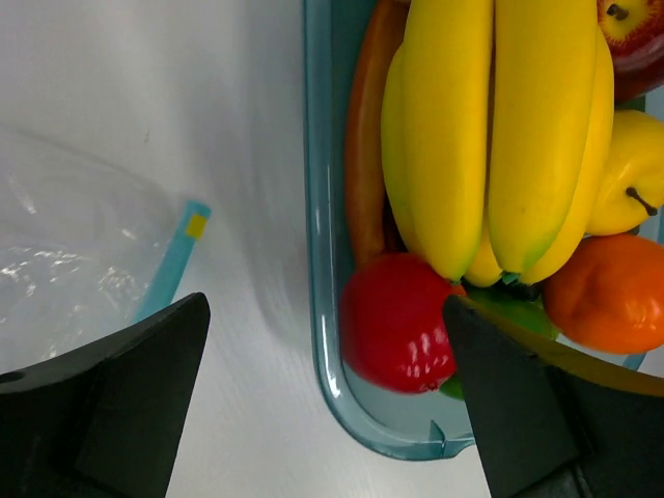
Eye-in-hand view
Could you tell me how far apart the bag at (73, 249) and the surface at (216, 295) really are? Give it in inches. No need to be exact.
~3 in.
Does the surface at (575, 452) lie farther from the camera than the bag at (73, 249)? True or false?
False.
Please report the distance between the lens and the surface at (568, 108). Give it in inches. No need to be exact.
~6 in.
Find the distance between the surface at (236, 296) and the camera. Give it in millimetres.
~270 mm.
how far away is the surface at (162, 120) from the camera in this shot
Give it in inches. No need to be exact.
~10 in.
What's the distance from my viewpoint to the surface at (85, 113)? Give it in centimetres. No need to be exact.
~23 cm.
